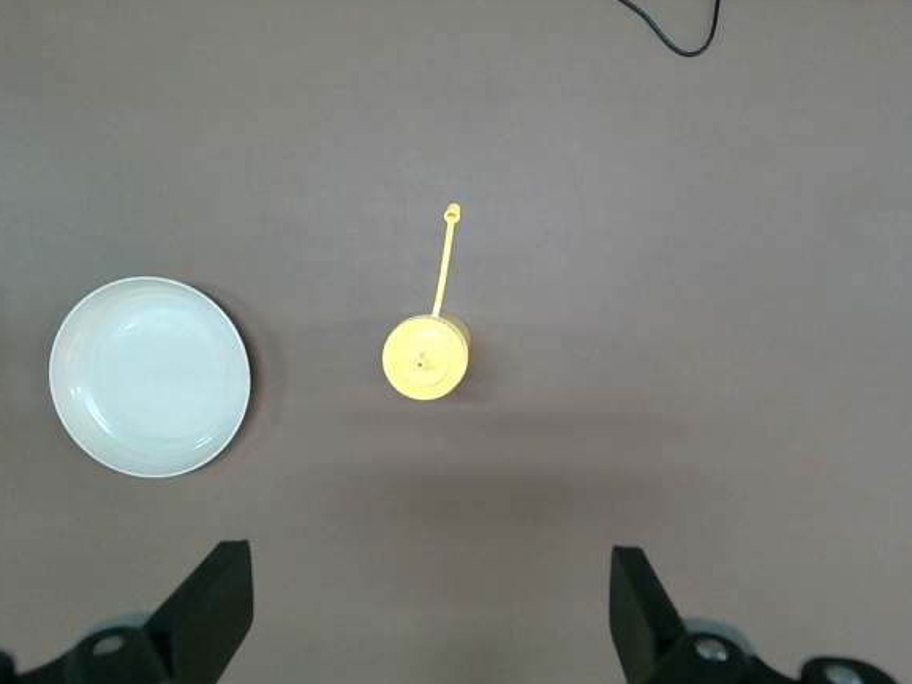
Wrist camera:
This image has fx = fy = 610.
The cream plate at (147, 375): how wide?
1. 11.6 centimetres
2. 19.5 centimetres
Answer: 2
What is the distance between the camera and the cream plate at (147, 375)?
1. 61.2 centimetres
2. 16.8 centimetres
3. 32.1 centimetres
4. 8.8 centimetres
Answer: 1
